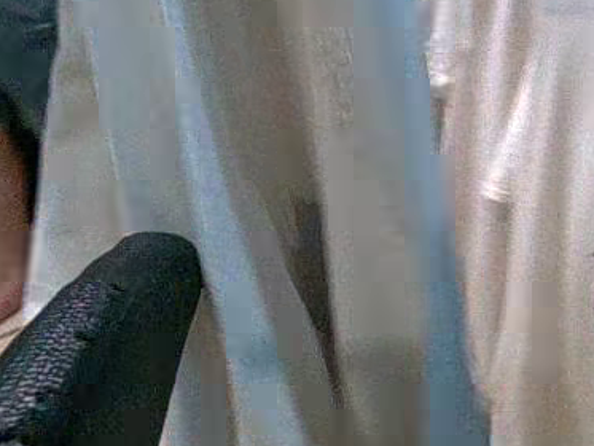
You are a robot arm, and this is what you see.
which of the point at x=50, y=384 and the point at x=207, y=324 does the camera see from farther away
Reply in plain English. The point at x=207, y=324 is further.
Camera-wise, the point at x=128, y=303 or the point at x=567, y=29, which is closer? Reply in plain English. The closer one is the point at x=128, y=303.
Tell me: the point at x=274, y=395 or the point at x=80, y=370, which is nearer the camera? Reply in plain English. It's the point at x=80, y=370.
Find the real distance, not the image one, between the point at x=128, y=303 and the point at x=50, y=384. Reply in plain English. About 0.015 metres apart.
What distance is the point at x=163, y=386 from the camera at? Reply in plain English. 0.088 metres, roughly.
